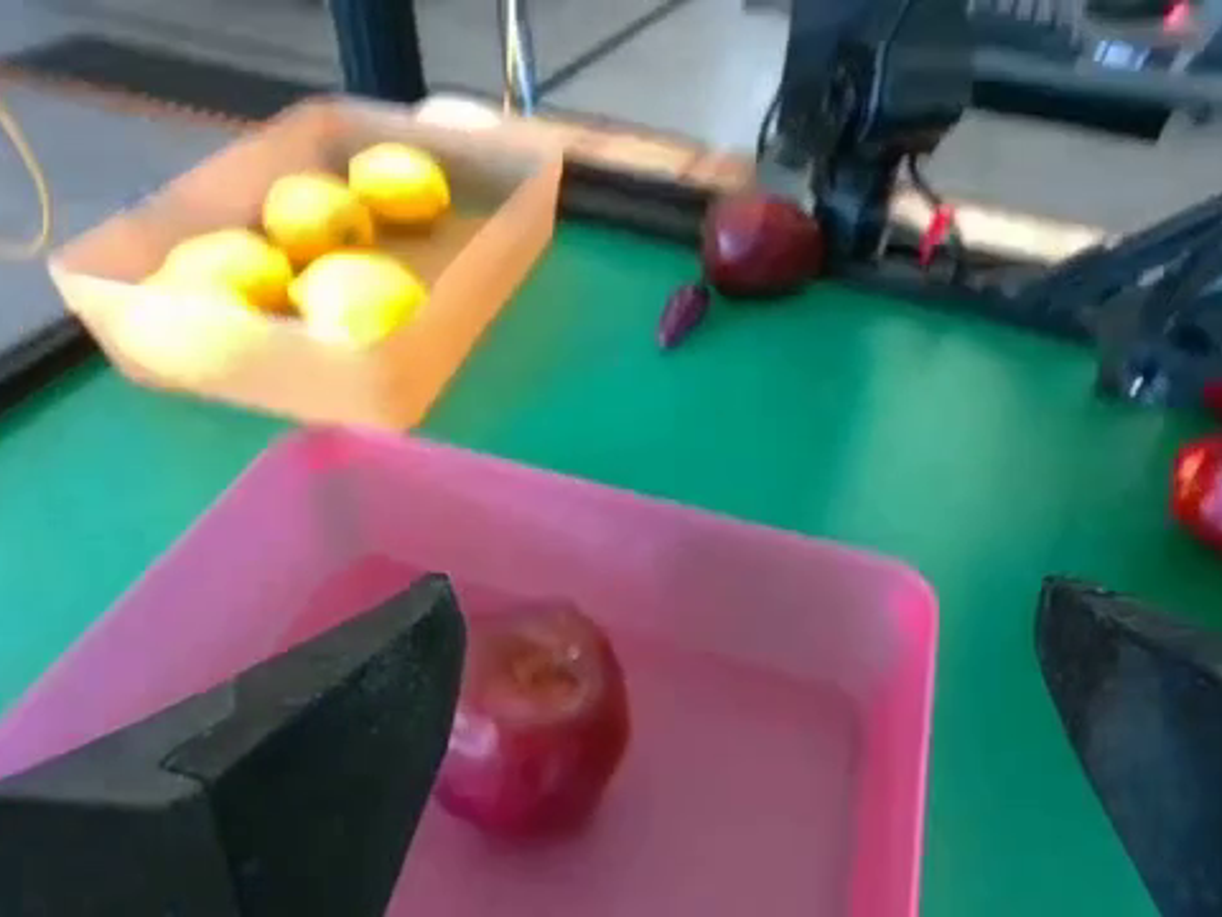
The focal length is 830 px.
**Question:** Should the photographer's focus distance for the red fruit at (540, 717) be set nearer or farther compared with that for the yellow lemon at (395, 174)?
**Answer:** nearer

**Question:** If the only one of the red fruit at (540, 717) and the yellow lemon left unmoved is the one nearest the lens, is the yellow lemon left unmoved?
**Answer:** no

